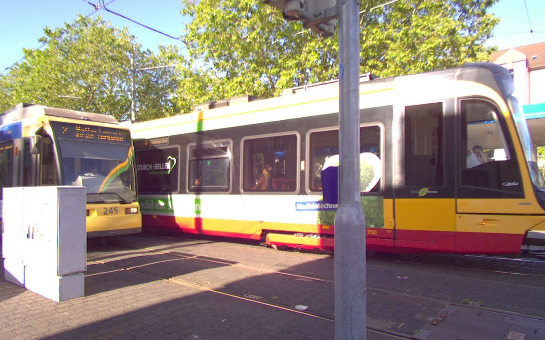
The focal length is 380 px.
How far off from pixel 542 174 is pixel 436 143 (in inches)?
57.3

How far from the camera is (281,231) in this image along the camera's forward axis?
315 inches

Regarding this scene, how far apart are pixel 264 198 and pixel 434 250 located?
3.42 meters

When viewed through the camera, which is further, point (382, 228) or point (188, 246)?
point (188, 246)

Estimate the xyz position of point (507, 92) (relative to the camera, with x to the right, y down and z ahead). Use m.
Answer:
(3.49, -1.11, 6.02)

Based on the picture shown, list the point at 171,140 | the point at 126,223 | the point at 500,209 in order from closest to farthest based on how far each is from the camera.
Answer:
the point at 500,209 → the point at 126,223 → the point at 171,140

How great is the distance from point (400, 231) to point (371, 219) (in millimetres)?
510

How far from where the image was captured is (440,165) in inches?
252

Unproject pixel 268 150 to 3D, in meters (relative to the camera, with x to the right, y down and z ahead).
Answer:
(-0.09, -0.40, 8.30)

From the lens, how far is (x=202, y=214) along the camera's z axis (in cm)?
925

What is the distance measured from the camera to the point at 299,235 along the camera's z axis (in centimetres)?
832

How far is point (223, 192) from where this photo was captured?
29.3ft

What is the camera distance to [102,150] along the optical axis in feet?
30.3

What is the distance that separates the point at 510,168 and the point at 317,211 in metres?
3.19

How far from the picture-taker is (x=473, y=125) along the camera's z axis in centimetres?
824

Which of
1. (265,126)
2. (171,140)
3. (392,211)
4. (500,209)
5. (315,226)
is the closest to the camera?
(500,209)

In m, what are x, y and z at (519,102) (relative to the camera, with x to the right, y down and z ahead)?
(3.70, -0.98, 6.08)

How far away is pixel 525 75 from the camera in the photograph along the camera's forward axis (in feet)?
19.5

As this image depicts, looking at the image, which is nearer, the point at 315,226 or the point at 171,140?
the point at 315,226

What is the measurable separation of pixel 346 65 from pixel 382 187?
17.2 feet

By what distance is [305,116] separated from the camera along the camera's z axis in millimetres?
7791

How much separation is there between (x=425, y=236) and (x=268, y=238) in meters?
3.14

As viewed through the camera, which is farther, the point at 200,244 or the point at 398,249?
the point at 200,244
